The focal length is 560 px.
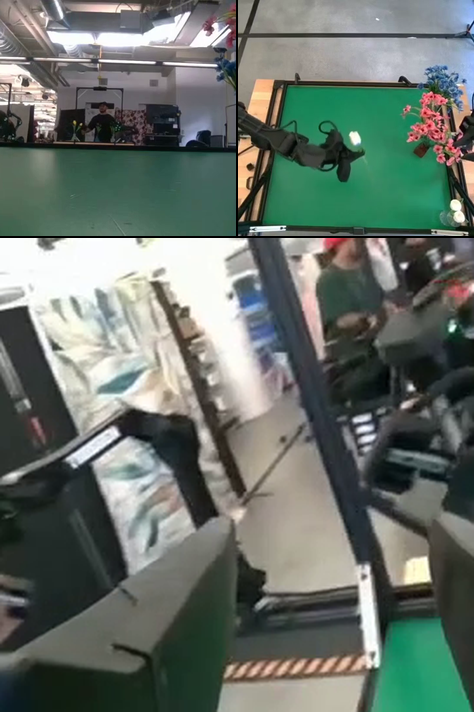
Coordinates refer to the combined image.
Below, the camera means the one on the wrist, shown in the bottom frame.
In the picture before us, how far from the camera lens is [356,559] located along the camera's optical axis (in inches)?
35.00

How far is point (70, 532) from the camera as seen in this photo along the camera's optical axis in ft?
9.180

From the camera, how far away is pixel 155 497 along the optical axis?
338.2 cm

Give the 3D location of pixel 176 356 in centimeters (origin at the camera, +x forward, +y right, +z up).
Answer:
(377.8, -39.8, 79.1)

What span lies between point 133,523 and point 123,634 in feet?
10.448

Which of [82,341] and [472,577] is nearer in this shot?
[472,577]

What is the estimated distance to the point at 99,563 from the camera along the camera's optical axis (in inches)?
116.26

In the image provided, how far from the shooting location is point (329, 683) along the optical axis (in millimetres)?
831

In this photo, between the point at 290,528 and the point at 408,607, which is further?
the point at 290,528

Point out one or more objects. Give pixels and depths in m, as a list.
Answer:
- monitor stand (292, 351): 0.804 m

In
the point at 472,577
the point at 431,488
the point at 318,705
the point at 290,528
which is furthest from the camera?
the point at 290,528

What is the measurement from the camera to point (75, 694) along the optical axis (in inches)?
1.70

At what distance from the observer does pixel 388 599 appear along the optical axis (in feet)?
2.942

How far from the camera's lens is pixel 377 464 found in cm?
41.8

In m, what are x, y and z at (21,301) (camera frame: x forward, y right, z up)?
(2.737, -1.027, 0.835)

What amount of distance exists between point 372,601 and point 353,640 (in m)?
0.079

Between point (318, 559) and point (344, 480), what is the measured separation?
222.8 cm

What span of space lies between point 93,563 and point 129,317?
4.912 feet
